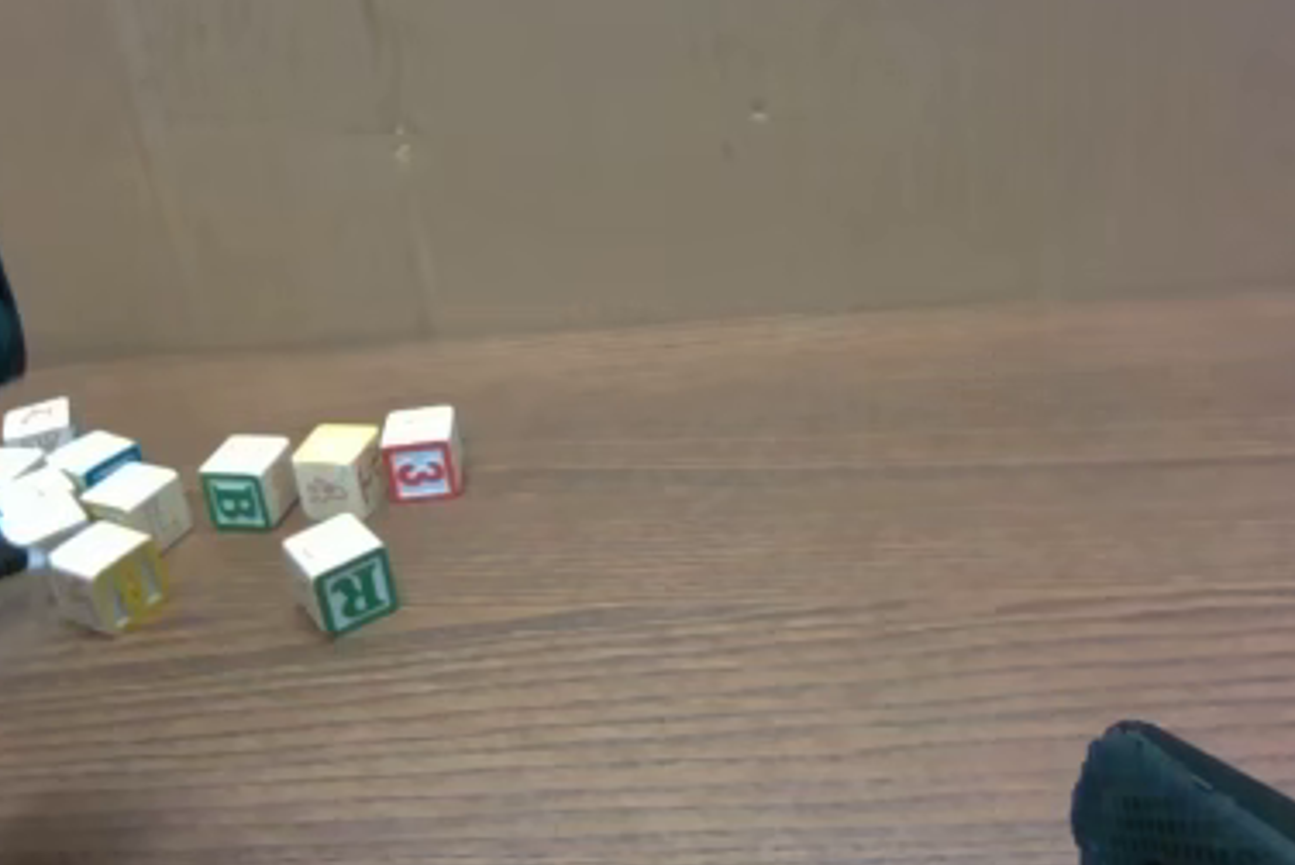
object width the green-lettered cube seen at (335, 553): 34 mm
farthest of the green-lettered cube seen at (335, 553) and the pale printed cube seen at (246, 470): the pale printed cube
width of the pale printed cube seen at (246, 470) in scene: 40 mm
